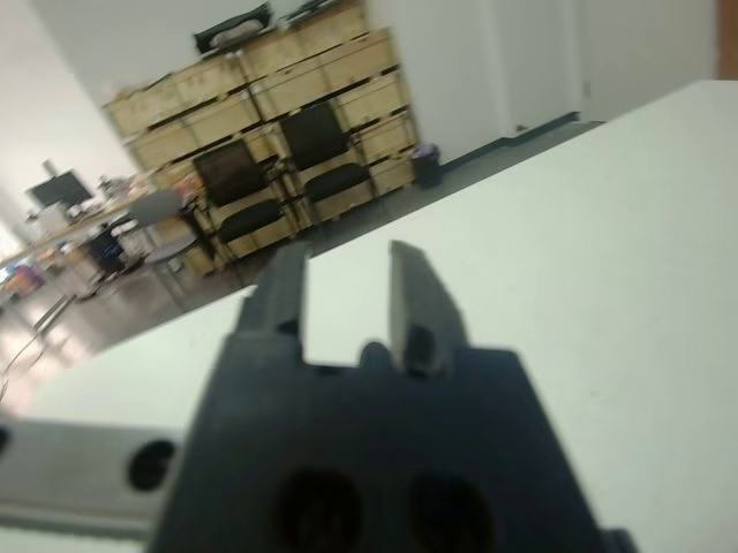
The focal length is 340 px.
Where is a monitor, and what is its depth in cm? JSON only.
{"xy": [65, 189], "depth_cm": 299.6}
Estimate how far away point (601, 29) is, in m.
2.199
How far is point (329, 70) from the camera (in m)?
2.360
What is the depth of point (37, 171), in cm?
337.5
